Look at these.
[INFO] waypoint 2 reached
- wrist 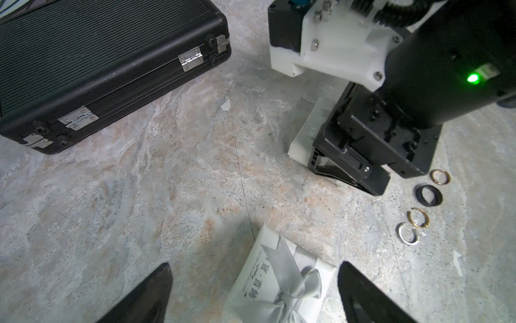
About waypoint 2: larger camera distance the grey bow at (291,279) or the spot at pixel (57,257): spot at pixel (57,257)
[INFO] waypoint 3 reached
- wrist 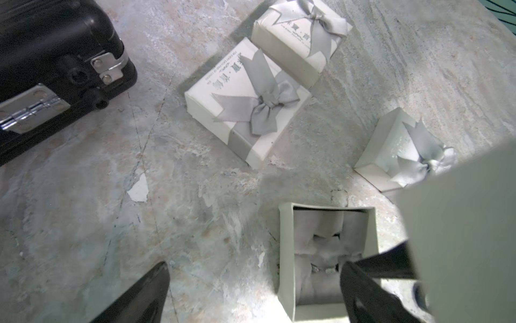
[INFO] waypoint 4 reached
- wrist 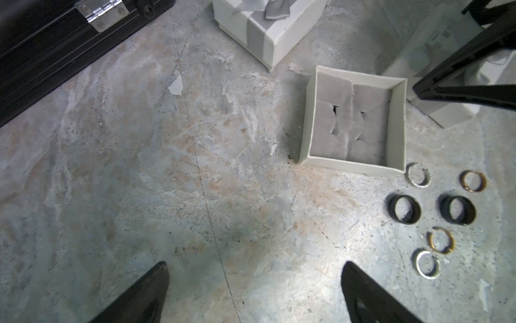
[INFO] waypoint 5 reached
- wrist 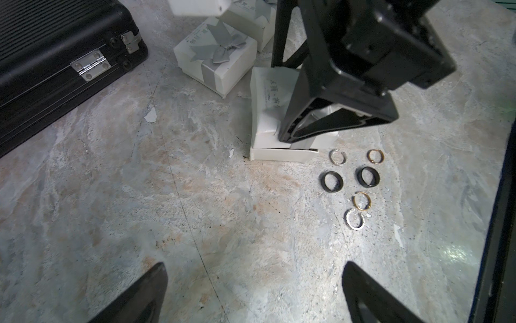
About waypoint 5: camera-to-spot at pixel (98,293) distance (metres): 0.17
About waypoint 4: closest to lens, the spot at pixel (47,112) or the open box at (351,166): open box at (351,166)
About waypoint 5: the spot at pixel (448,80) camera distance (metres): 0.27
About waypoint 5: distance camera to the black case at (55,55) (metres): 0.18
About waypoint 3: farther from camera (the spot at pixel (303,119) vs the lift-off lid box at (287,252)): spot at pixel (303,119)
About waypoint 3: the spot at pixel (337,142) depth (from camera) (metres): 0.19
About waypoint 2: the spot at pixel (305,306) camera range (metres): 0.14
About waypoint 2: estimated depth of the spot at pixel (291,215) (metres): 0.21
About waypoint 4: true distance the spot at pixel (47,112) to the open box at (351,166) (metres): 0.29
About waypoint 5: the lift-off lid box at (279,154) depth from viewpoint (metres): 0.20
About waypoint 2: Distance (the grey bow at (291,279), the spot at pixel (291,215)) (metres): 0.07
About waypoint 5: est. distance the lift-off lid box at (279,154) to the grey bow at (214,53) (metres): 0.14
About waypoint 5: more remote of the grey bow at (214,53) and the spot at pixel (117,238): grey bow at (214,53)
